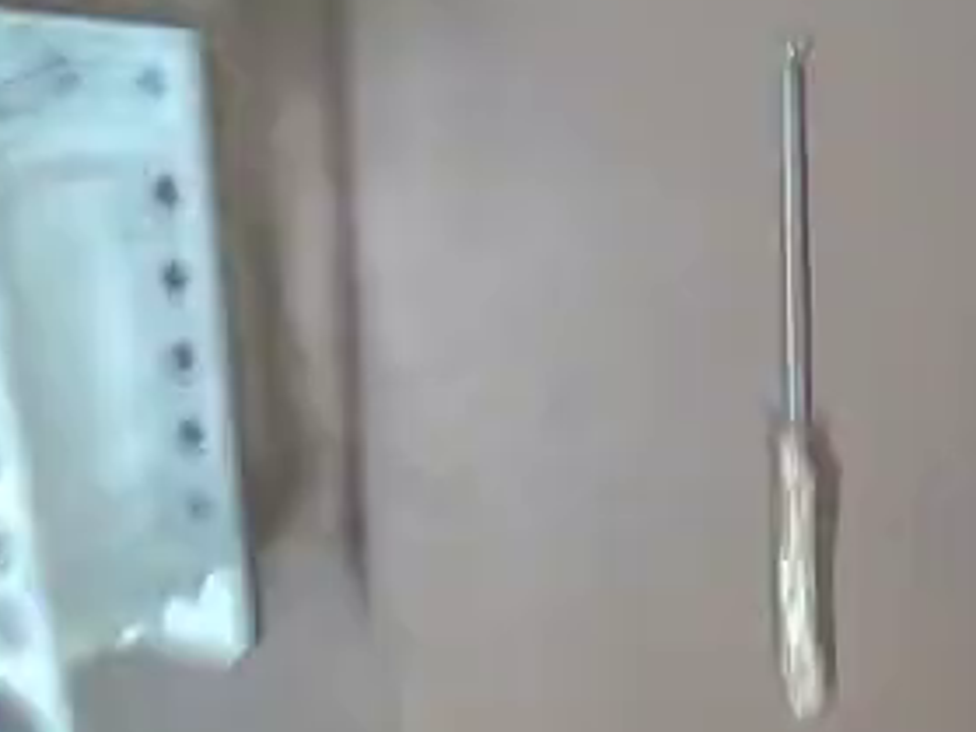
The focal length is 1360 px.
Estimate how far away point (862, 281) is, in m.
0.36
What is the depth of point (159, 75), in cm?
39.0
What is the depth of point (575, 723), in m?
0.46
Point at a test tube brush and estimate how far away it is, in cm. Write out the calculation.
Location: (795, 415)
Edges: (802, 40), (802, 719)
Size in pixels = 719 - 40 = 679 px
Actual size ~ 19.8 cm
Distance = focal length * actual size / size in pixels = 1360 * 19.8 / 679 = 39.7 cm
